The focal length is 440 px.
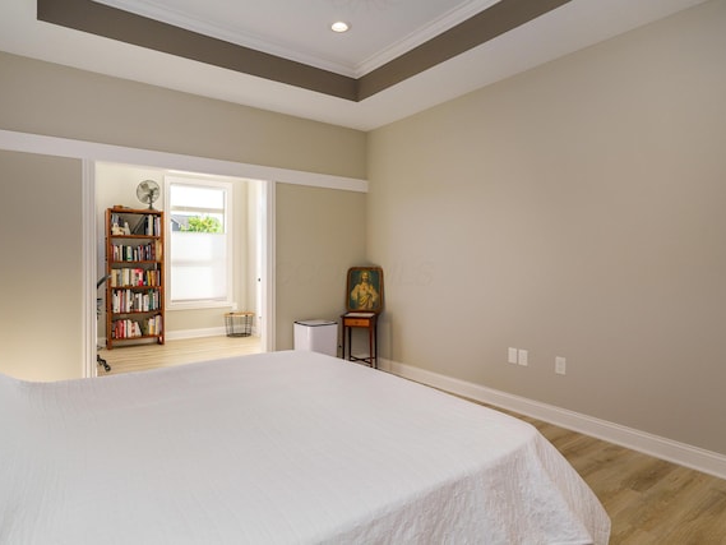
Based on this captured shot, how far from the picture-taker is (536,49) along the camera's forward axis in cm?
300

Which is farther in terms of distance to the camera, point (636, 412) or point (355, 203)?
point (355, 203)

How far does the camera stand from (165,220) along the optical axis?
605 cm

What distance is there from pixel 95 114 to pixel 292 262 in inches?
79.2

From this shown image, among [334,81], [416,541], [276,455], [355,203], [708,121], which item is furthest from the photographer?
[355,203]

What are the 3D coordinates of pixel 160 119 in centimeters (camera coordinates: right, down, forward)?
(-166, -125, 358)

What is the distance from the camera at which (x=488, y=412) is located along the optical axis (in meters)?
1.61

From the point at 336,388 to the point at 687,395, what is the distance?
211 cm

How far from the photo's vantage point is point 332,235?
4.61m

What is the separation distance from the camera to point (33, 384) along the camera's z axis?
71.3 inches

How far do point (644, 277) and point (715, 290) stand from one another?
0.35 m

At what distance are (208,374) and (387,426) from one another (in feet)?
3.24

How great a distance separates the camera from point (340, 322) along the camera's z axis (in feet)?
15.5

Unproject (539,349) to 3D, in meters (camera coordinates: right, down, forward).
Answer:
(1.29, 0.56, 3.30)

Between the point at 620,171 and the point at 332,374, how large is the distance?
2220 mm

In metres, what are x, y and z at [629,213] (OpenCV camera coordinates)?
(1.65, -0.36, 2.80)

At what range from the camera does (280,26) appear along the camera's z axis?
3.11m

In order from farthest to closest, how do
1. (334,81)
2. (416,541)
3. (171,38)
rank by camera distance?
(334,81)
(171,38)
(416,541)

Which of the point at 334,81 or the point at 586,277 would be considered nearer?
the point at 586,277

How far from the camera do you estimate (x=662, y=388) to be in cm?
268

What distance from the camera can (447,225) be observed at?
399cm

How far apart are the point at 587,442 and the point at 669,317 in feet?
3.06

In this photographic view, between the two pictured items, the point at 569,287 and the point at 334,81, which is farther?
the point at 334,81
